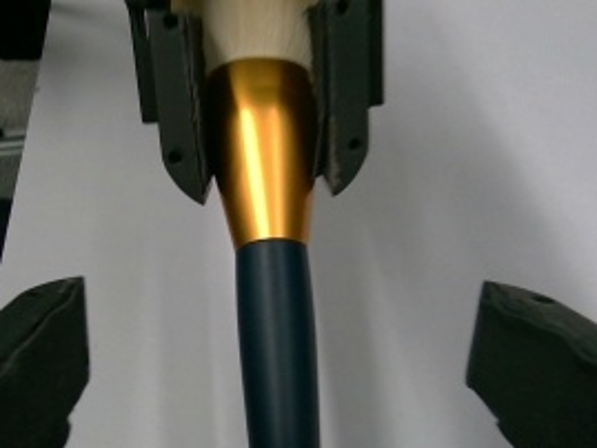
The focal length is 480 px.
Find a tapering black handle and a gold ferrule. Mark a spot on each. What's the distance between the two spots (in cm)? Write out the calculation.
Tapering black handle: at (274, 289), depth ≈ 9.9 cm
Gold ferrule: at (260, 103), depth ≈ 10.8 cm
Difference across the image ≈ 4.1 cm
Depth difference = 10.8 − 9.9 = 0.9 cm
Straight-line distance = √(difference across the image² + depth difference²) = √(4.1² + 0.9²) = 4.2 cm
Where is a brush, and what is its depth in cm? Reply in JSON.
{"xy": [256, 29], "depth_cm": 11.1}
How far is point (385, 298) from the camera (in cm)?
18.8
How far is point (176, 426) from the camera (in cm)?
16.8
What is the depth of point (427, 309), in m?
0.18
